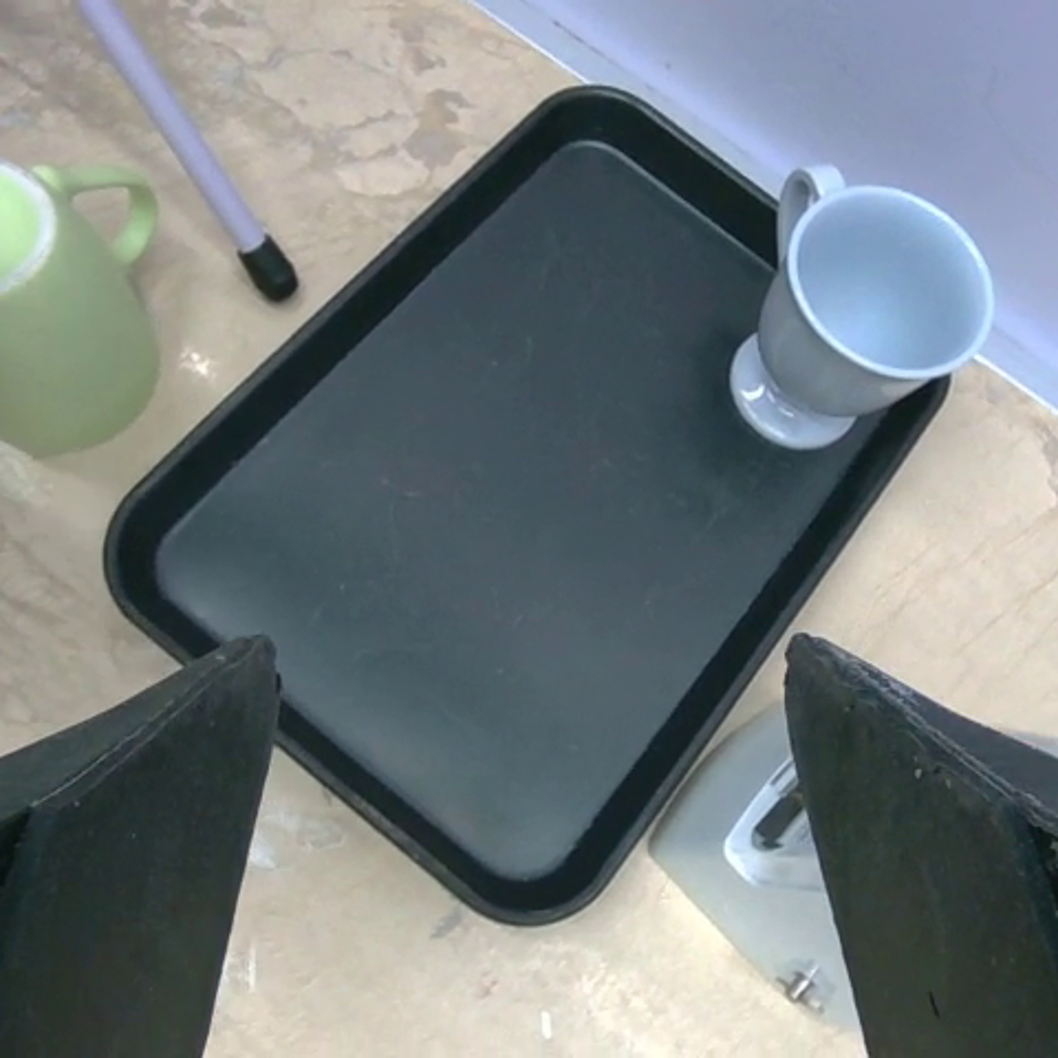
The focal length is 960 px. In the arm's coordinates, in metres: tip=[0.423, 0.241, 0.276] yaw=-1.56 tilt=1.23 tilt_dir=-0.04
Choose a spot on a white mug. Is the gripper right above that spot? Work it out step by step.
White mug: at (880, 296)
Where the gripper would land: (443, 855)
Gap right in the image ≈ 0.174 m
Gap up in the image ≈ 0.227 m
Image right, in the arm's axes = (cos(yaw), sin(yaw)) = (cos(-1.56), sin(-1.56)) = (0.011, -1.000)
Image up, in the arm's axes = (-sin(yaw), cos(yaw)) = (1.000, 0.011)
Move = gap right * image right + gap up * image up = 0.174 * (0.011, -1.000) + 0.227 * (1.000, 0.011) = (0.229, -0.172) m
Goal = tip + move = (0.423, 0.241) + (0.229, -0.172) = (0.652, 0.069) m
Length of the move = sqrt(0.229^2 + (-0.172)^2) = 0.286 m
Lined up (within 0.02 m)? 0.286 >= 0.02, so no
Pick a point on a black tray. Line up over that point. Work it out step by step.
Black tray: at (477, 501)
Where the gripper would land: (443, 855)
Gap right in the image ≈ 0.009 m
Gap up in the image ≈ 0.150 m
Image right, in the arm's axes = (cos(yaw), sin(yaw)) = (cos(-1.56), sin(-1.56)) = (0.011, -1.000)
Image up, in the arm's axes = (-sin(yaw), cos(yaw)) = (1.000, 0.011)
Move = gap right * image right + gap up * image up = 0.009 * (0.011, -1.000) + 0.150 * (1.000, 0.011) = (0.150, -0.007) m
Goal = tip + move = (0.423, 0.241) + (0.150, -0.007) = (0.573, 0.234) m
Length of the move = sqrt(0.150^2 + (-0.007)^2) = 0.150 m
Lined up to begin with (within 0.02 m)? 0.150 >= 0.02, so no
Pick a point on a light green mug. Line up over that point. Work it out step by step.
Light green mug: at (23, 318)
Where the gripper would land: (443, 855)
Gap right in the image ≈ -0.155 m
Gap up in the image ≈ 0.165 m
Image right, in the arm's axes = (cos(yaw), sin(yaw)) = (cos(-1.56), sin(-1.56)) = (0.011, -1.000)
Image up, in the arm's axes = (-sin(yaw), cos(yaw)) = (1.000, 0.011)
Move = gap right * image right + gap up * image up = -0.155 * (0.011, -1.000) + 0.165 * (1.000, 0.011) = (0.163, 0.157) m
Goal = tip + move = (0.423, 0.241) + (0.163, 0.157) = (0.586, 0.398) m
Length of the move = sqrt(0.163^2 + 0.157^2) = 0.226 m
Lined up to begin with (within 0.02 m)? 0.226 >= 0.02, so no
